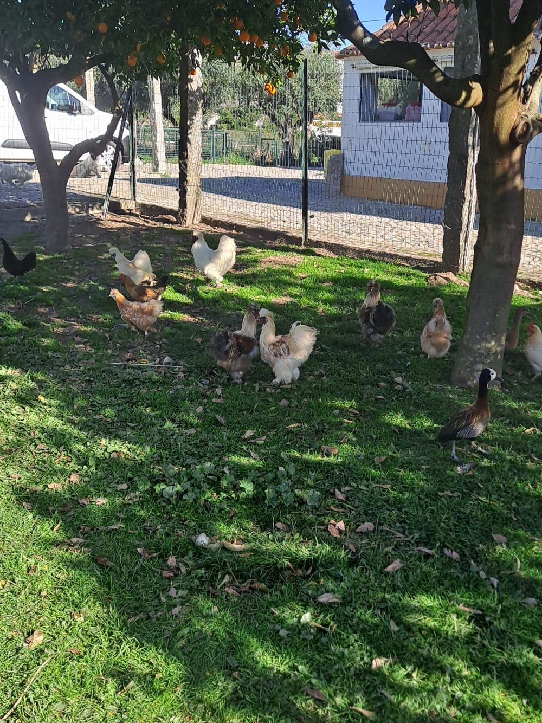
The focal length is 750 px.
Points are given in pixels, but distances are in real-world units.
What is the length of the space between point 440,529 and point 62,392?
3.29m

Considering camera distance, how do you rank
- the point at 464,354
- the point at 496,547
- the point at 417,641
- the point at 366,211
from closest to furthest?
the point at 417,641, the point at 496,547, the point at 464,354, the point at 366,211

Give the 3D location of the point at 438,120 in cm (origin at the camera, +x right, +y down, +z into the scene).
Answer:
(376, -539, 1740)

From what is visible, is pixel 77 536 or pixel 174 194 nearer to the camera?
pixel 77 536

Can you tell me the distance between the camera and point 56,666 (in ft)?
10.3

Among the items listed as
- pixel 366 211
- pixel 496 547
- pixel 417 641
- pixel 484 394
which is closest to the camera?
pixel 417 641

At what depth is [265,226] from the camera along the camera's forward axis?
1299 cm

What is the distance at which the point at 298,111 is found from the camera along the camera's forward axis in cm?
2994

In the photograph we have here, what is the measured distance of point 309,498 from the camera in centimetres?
431

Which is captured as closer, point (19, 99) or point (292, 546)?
point (292, 546)

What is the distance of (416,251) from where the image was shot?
11241 millimetres

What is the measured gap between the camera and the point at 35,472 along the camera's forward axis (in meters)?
4.72

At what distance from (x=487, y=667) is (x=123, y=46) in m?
7.82

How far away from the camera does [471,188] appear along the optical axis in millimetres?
9152

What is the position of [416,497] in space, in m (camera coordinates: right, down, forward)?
(0.86, 0.80, 4.38)

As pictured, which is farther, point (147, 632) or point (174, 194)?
point (174, 194)

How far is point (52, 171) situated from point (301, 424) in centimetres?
639

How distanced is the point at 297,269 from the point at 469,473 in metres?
5.38

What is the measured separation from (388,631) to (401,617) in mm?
114

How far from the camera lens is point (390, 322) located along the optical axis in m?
6.71

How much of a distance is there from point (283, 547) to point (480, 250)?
295 cm

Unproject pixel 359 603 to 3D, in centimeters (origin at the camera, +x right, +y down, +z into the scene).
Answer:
(42, 116, 351)

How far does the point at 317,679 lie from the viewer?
3.08 meters
